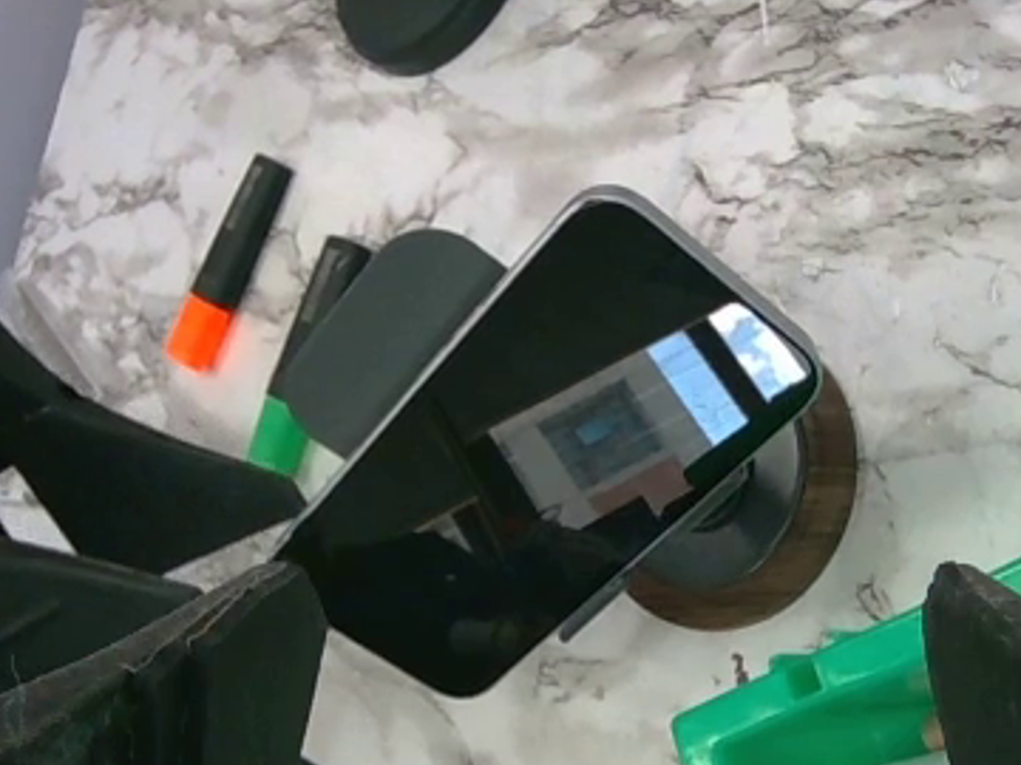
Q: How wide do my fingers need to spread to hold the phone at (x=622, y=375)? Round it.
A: 7 cm
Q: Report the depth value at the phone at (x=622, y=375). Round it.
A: 26 cm
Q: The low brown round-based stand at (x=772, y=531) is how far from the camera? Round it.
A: 32 cm
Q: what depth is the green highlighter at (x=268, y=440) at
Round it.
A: 47 cm
